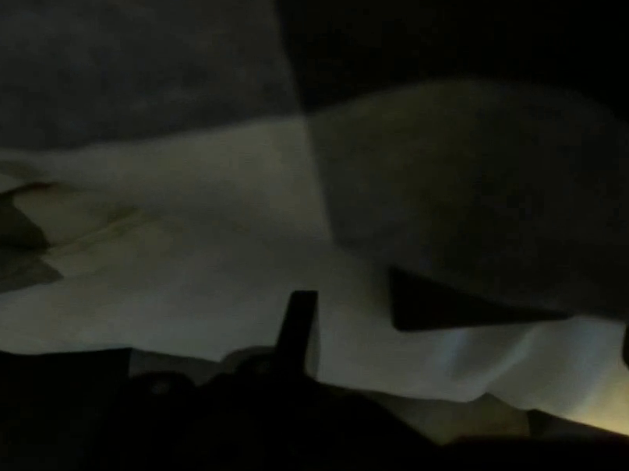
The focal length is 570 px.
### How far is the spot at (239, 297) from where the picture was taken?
About 183 mm from the camera.

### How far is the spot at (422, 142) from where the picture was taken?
About 67 mm from the camera.

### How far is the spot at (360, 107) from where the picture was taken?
About 65 mm from the camera.

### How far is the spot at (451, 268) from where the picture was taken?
About 79 mm from the camera.

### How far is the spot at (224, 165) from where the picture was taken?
About 71 mm from the camera.

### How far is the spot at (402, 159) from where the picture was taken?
About 68 mm from the camera.

